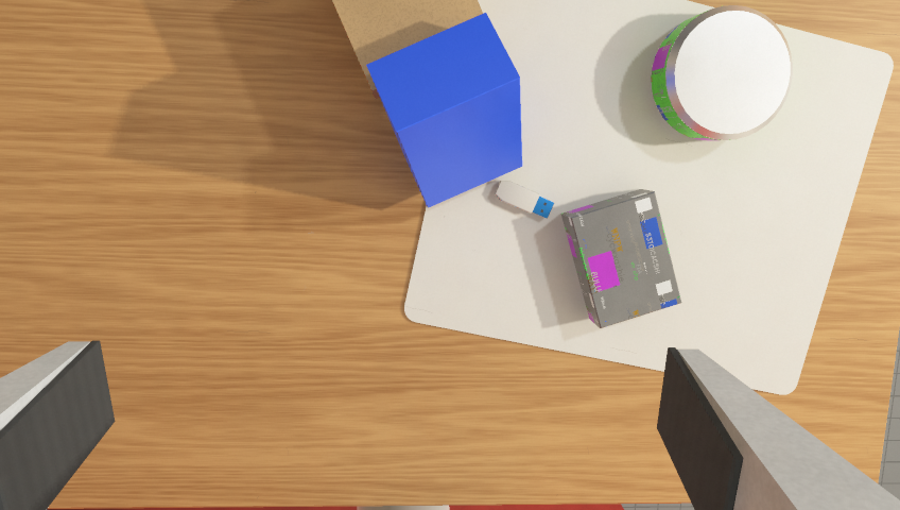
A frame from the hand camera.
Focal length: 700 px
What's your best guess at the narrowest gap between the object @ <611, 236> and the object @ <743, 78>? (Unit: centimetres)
4.6 cm
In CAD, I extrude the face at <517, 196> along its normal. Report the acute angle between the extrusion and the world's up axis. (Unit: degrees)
0°
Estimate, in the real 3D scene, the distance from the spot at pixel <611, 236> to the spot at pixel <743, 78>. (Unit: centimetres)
13.1 cm
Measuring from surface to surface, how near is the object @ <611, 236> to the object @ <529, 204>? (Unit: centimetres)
0.9 cm
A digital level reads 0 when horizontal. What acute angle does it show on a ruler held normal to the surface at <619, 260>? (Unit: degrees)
90°
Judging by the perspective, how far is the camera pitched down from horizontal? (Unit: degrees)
80°
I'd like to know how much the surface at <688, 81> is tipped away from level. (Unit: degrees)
0°
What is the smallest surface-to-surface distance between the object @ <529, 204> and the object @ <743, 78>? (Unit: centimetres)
9.4 cm
